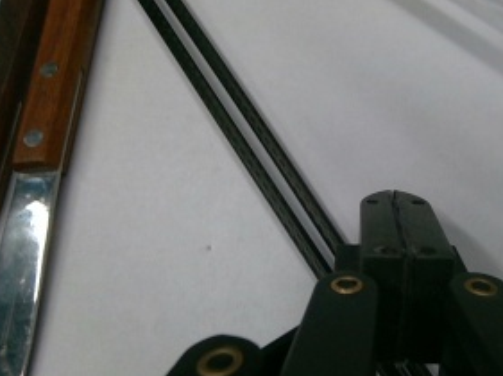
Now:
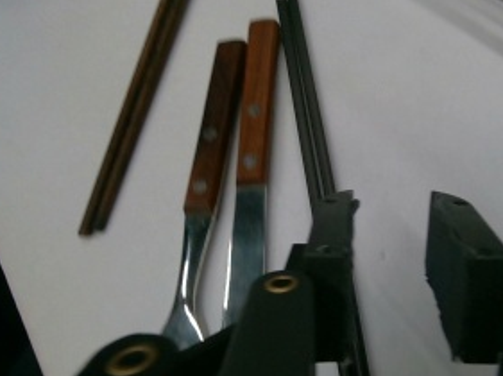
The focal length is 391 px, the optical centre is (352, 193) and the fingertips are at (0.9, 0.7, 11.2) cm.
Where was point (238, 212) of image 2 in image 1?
[15, 206]
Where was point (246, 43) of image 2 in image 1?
out of view
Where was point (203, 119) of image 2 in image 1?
out of view
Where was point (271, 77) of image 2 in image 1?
[86, 20]
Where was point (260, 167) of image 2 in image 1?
[46, 146]
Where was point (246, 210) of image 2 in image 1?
[23, 203]
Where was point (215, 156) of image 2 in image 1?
out of view
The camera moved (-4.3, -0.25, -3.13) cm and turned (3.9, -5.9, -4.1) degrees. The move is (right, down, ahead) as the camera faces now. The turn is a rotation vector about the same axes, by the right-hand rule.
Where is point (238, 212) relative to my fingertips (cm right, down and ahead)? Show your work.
Same point in image 1: (15, 206)
Lens distortion: small
With the camera's turn undone = (15, 206) rotated by (-3.9, 5.9, 4.1) degrees = (78, 210)
Parallax in x = 78 − 238 = -160 px
Pixels from centre = 78 − 352 = -274 px
Depth = (focal length × move right − pixels from centre × move ahead) / parallax = (391 × (-4.3) − (-274) × (-3.13)) / (-160) = (-1681.3 − 857.62) / (-160) = -2538.92 / (-160) = 15.9 cm
Right of the camera = (x − centre x) × depth / focal length = (238 − 352) × 15.9 / 391 = -4.6 cm
Down from the camera = (y − centre y) × depth / focal length = (212 − 193) × 15.9 / 391 = 0.8 cm
Offset = (right, down, depth) − fingertips = (-4.6, 0.8, 15.9) − (0.9, 0.7, 11.2) = (-5.5, 0.1, 4.7) cm
Between the fingers? no
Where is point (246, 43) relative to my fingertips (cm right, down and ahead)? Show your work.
Same point in image 1: out of view, so can't triangulate
Depth by eye ≈ 20.0 cm
Right of the camera = (x − centre x) × depth / focal length = (246 − 352) × 20.0 / 391 = -5.4 cm
Down from the camera = (y − centre y) × depth / focal length = (43 − 193) × 20.0 / 391 = -7.7 cm
Offset = (right, down, depth) − fingertips = (-5.4, -7.7, 20.0) − (0.9, 0.7, 11.2) = (-6.3, -8.4, 8.8) cm
Between the fingers? no
